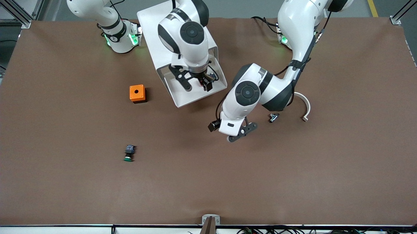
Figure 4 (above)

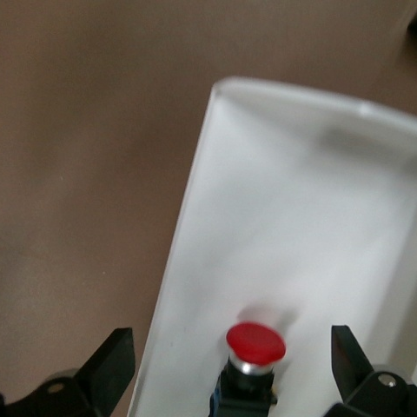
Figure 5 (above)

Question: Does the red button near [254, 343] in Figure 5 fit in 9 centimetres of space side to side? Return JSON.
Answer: {"result": true}

